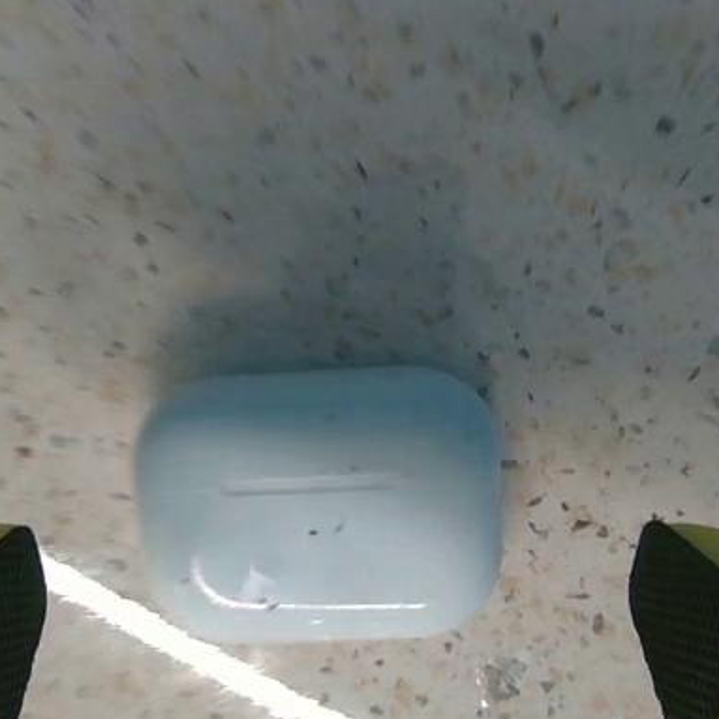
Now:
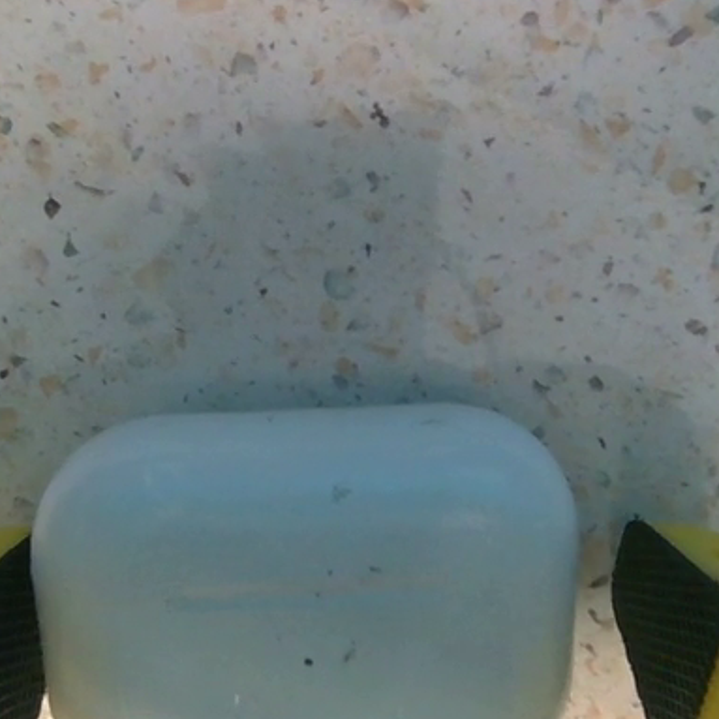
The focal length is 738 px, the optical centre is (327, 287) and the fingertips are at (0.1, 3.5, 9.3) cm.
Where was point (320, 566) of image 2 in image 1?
[318, 467]
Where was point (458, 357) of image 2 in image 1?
[423, 336]
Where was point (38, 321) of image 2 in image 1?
[131, 318]
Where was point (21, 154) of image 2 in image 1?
[119, 204]
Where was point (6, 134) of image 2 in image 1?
[109, 191]
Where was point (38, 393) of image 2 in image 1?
[131, 367]
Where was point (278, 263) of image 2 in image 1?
[292, 273]
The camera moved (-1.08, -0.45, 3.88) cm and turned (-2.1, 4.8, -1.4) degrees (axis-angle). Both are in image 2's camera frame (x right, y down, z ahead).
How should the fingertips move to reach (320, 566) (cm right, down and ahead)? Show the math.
In image 1: (318, 467)
Lens distortion: small
Corrected for the turn = (318, 467) rotated by (2.1, -4.8, 1.4) degrees = (252, 438)
Parallax in y = 438 - 566 = -128 px
Pixels from centre = 438 - 287 = 151 px
Depth = (focal length * move down - pixels from centre * move ahead) / parallax = (738 * (-0.45) - 151 * 3.88) / (-128) = (-332.1 - 585.88) / (-128) = -917.98 / (-128) = 7.2 cm
Right of the camera = (x - centre x) * depth / focal length = (320 - 327) * 7.2 / 738 = -0.1 cm
Down from the camera = (y - centre y) * depth / focal length = (566 - 287) * 7.2 / 738 = 2.7 cm
From the fingertips = (right, down, depth) - fingertips = (-0.1, 2.7, 7.2) - (0.1, 3.5, 9.3) = (-0.2, -0.8, -2.1) cm
Between the fingers? maybe
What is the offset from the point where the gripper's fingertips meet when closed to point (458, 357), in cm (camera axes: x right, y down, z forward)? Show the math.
In image 1: (423, 336)
Lens distortion: small
Corrected for the turn = (423, 336) rotated by (2.1, -4.8, 1.4) degrees = (360, 310)
Parallax in x = 360 - 458 = -98 px
Pixels from centre = 360 - 327 = 33 px
Depth = (focal length * move right - pixels from centre * move ahead) / parallax = (738 * (-1.08) - 33 * 3.88) / (-98) = (-797.04 - 128.04) / (-98) = -925.08 / (-98) = 9.4 cm
Right of the camera = (x - centre x) * depth / focal length = (458 - 327) * 9.4 / 738 = 1.7 cm
Down from the camera = (y - centre y) * depth / focal length = (357 - 287) * 9.4 / 738 = 0.9 cm
From the fingertips = (right, down, depth) - fingertips = (1.7, 0.9, 9.4) - (0.1, 3.5, 9.3) = (1.6, -2.6, 0.1) cm
Between the fingers? no
